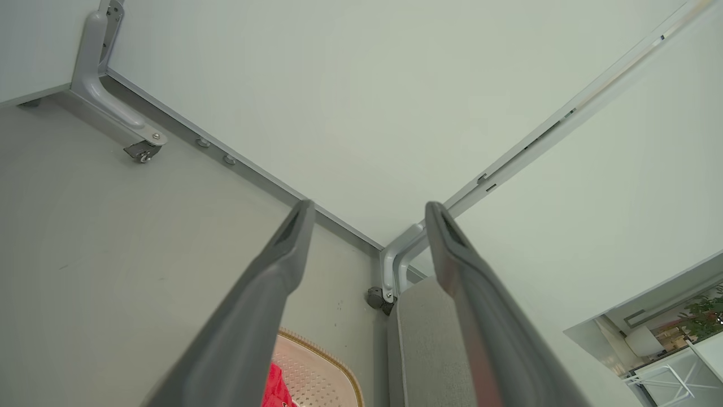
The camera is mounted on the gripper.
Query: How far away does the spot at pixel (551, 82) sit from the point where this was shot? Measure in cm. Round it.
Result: 67 cm
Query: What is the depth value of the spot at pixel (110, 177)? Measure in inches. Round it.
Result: 23 in
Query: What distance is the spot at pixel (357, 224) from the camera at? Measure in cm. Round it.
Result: 93 cm
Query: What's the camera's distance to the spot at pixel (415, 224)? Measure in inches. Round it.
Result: 36 in
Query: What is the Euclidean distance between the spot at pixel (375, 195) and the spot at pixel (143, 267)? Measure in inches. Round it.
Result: 23 in
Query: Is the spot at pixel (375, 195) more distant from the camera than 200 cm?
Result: no
